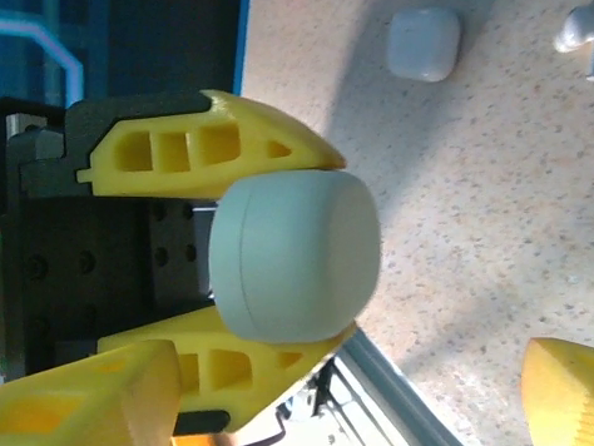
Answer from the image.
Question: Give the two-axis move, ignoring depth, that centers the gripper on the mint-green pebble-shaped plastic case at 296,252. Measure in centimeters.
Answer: left: 1.1 cm, up: 1.1 cm

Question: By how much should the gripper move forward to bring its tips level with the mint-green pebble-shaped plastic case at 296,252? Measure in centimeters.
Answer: 2.0 cm

